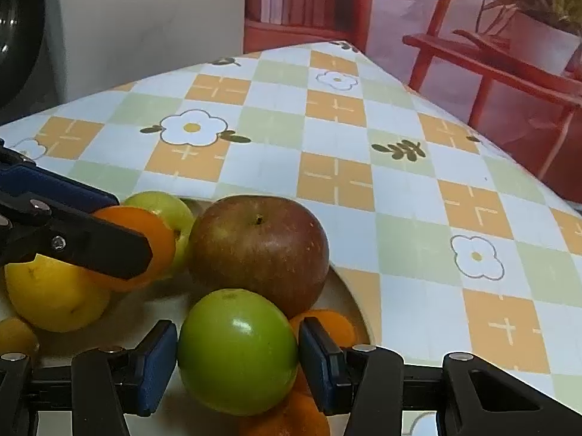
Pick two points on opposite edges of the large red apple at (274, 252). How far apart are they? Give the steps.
Real size: about 6.4 cm
Edge pixels: (195, 222), (327, 273)
Size in pixels = sqrt((327 - 195)^2 + (273 - 222)^2) = 142 px
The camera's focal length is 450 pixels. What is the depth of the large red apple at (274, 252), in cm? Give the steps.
Distance from the camera = focal length * real size / size in pixels = 450 * 6.4 / 142 = 20.3 cm
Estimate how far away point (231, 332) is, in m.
0.131
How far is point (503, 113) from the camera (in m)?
0.694
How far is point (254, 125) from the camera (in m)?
0.363
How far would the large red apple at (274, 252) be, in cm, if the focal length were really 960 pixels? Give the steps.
Distance from the camera = focal length * real size / size in pixels = 960 * 6.4 / 142 = 43.3 cm
